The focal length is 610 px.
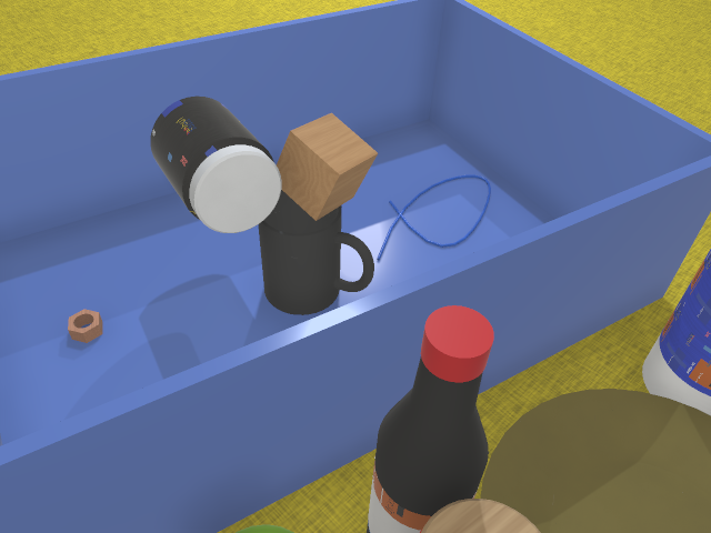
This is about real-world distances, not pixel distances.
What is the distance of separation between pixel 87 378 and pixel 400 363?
27.6 cm

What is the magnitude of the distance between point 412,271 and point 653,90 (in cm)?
58.1

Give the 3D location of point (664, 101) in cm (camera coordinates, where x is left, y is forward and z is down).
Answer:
(-46.4, 91.2, -24.7)

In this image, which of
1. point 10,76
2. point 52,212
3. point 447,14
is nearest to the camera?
point 10,76

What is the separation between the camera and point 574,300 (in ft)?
1.644

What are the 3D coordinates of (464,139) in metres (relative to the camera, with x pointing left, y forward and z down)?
(-0.142, 0.788, -0.165)

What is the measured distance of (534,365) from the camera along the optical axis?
542mm

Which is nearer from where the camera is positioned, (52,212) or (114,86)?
(114,86)

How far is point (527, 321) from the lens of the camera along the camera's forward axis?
1.567 ft

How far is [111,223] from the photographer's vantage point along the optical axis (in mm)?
657

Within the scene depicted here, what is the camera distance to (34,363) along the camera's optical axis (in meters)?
0.521

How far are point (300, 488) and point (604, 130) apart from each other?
43.5 cm

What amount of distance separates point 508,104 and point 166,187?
40.2 cm

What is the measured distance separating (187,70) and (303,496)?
428 mm

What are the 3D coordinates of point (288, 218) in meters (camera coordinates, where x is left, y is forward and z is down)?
(0.064, 0.579, -0.046)

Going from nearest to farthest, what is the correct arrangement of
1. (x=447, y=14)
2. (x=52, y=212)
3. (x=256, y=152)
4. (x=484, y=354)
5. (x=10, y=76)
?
(x=484, y=354)
(x=256, y=152)
(x=10, y=76)
(x=52, y=212)
(x=447, y=14)

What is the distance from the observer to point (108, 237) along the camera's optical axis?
0.641 m

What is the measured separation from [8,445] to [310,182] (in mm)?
290

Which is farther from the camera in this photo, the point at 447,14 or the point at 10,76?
the point at 447,14

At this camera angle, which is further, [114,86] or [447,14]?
[447,14]

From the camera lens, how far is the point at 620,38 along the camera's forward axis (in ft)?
3.534

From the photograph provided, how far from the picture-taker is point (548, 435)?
0.473 metres

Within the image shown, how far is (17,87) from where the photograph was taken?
1.792 feet
